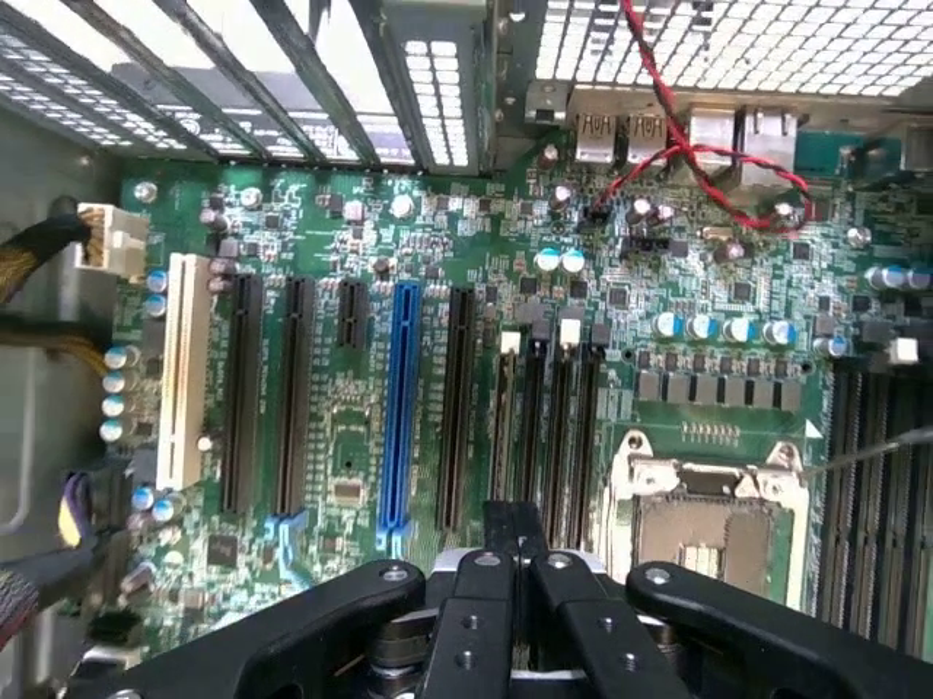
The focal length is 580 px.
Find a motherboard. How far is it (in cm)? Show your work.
Pixel: (354, 357)
Edge pixels: (104, 410), (833, 369)
Span in pixels = sqrt((833 - 104)**2 + (410 - 369)**2) = 730 px
Real span ~ 27.4 cm
Depth = focal length * real span / span in pixels = 580 * 27.4 / 730 = 21.8 cm
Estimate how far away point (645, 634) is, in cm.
8.3
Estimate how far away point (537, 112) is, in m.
0.191
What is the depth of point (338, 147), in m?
0.201
